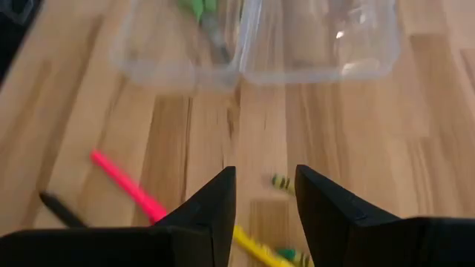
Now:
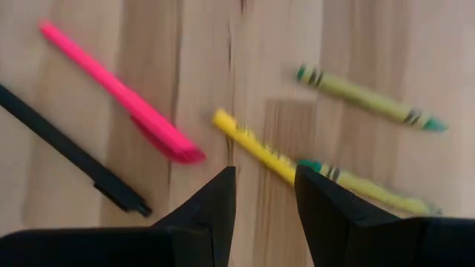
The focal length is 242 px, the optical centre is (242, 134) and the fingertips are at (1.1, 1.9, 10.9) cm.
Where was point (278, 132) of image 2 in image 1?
[260, 226]
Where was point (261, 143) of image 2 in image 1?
[248, 235]
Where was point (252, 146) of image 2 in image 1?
[241, 239]
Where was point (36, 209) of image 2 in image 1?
out of view
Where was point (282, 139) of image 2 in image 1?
[264, 232]
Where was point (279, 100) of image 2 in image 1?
[260, 200]
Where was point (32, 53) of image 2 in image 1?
[80, 171]
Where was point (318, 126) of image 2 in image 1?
[290, 220]
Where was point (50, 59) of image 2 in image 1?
[92, 176]
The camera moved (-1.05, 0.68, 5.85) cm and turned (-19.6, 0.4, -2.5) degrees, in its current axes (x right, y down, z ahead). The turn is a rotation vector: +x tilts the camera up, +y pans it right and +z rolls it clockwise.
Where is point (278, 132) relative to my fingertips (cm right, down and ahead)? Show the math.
Match in image 1: (260, 226)
Lens distortion: small
With the camera's turn undone = (260, 226) rotated by (19.6, -0.4, 2.5) degrees = (255, 140)
Shift in x = 255 - 278 = -23 px
Pixels from centre = 255 - 242 = 13 px
Depth = (focal length * move right - pixels from centre * move ahead) / shift = (242 * (-1.05) - 13 * 5.85) / (-23) = (-254.1 - 76.05) / (-23) = -330.15 / (-23) = 14.4 cm
Right of the camera = (x - centre x) * depth / focal length = (278 - 242) * 14.4 / 242 = 2.1 cm
Down from the camera = (y - centre y) * depth / focal length = (132 - 134) * 14.4 / 242 = -0.1 cm
From the fingertips = (right, down, depth) - fingertips = (2.1, -0.1, 14.4) - (1.1, 1.9, 10.9) = (1.0, -2.0, 3.5) cm
If I closed now, would that point be between the fingertips? no
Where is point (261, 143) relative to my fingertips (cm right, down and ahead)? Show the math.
Match in image 1: (248, 235)
Lens distortion: small
With the camera's turn undone = (248, 235) rotated by (19.6, -0.4, 2.5) degrees = (244, 147)
Shift in x = 244 - 261 = -17 px
Pixels from centre = 244 - 242 = 2 px
Depth = (focal length * move right - pixels from centre * move ahead) / shift = (242 * (-1.05) - 2 * 5.85) / (-17) = (-254.1 - 11.7) / (-17) = -265.8 / (-17) = 15.6 cm
Right of the camera = (x - centre x) * depth / focal length = (261 - 242) * 15.6 / 242 = 1.2 cm
Down from the camera = (y - centre y) * depth / focal length = (143 - 134) * 15.6 / 242 = 0.6 cm
From the fingertips = (right, down, depth) - fingertips = (1.2, 0.6, 15.6) - (1.1, 1.9, 10.9) = (0.1, -1.3, 4.7) cm
If I closed now, would that point be between the fingertips? no
